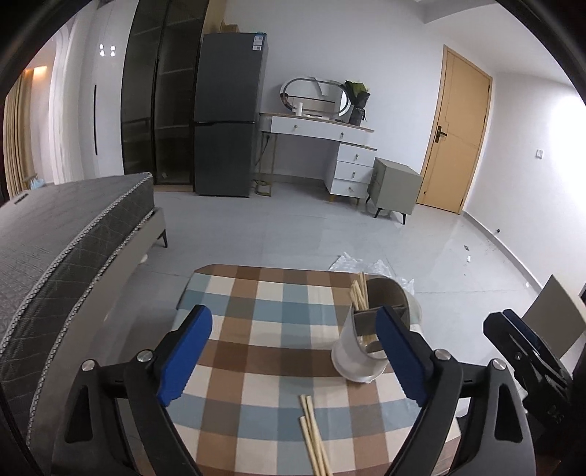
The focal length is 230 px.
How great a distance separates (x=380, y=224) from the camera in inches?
70.07

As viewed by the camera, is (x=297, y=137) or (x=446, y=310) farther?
(x=297, y=137)

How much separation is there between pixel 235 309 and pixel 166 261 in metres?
0.80

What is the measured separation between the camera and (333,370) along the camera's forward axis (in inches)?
15.05

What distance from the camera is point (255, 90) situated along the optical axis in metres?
1.32

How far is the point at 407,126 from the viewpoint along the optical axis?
1.91m

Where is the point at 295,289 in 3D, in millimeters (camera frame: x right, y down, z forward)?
(7, 98, 556)

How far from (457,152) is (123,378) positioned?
3143mm

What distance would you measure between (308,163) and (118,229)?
1901mm

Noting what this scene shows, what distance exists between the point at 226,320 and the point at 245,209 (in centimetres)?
131.2

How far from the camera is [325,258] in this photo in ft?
4.20

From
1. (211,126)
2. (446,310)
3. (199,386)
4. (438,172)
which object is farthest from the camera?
(438,172)

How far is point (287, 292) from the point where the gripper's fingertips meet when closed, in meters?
0.42

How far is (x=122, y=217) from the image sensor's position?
2.359 ft

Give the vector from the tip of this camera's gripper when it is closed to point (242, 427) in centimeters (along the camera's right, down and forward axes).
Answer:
(-8.0, 24.8, 14.1)

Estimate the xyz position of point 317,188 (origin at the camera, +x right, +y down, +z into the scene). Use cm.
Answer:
(25.6, -62.2, 223.5)

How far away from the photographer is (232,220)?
1.51 meters

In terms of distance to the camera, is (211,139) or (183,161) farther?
(183,161)

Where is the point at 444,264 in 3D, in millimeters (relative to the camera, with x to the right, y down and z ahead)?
(1116, 108, 1388)

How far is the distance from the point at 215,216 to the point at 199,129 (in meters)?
0.71

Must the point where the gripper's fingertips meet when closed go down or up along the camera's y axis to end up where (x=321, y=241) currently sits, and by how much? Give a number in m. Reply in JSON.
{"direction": "up", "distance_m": 0.088}

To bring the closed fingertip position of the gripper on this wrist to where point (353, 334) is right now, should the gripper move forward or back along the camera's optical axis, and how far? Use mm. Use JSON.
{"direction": "forward", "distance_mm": 183}

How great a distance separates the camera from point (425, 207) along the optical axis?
2.38 m

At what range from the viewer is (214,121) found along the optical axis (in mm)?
1423

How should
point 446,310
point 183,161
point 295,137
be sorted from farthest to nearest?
point 295,137 → point 183,161 → point 446,310

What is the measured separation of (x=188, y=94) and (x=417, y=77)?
222.5 centimetres

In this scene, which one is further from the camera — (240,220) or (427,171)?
(427,171)
